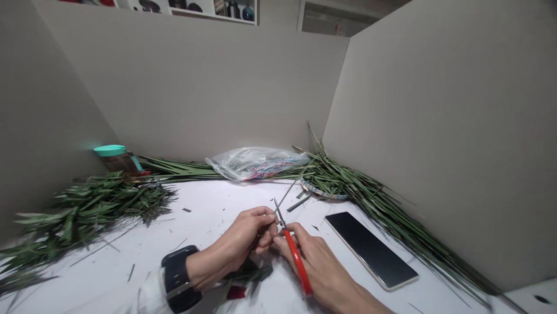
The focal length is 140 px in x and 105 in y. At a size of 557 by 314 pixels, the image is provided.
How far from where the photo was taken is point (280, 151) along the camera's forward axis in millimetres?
588

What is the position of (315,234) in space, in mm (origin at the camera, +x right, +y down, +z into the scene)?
(101, 236, 317)

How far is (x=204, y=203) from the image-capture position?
16.01 inches

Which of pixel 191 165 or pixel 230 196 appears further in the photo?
pixel 191 165

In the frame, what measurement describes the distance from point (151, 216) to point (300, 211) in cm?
38.6

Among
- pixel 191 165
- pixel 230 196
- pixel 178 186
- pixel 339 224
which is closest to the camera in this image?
pixel 339 224

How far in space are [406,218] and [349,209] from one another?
0.385 feet

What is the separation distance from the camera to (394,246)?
29.0cm

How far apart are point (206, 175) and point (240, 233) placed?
390 millimetres

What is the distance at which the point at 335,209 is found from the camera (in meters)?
0.389

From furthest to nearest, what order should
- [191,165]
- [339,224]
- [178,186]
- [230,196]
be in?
[191,165], [178,186], [230,196], [339,224]

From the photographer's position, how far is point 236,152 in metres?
0.468

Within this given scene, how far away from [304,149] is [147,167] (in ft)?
2.146

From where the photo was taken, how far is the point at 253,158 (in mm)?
516

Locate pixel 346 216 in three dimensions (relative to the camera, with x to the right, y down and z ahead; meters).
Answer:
(0.195, 0.208, 0.357)

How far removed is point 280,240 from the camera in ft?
0.693

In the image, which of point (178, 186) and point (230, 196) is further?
point (178, 186)

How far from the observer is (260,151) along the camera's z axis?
0.484 meters

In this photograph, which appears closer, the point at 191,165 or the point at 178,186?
the point at 178,186

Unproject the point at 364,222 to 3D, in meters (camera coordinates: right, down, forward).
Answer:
(0.237, 0.220, 0.348)

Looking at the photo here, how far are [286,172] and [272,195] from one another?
0.413 feet

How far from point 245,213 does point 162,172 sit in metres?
0.477

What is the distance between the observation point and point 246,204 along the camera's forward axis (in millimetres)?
403
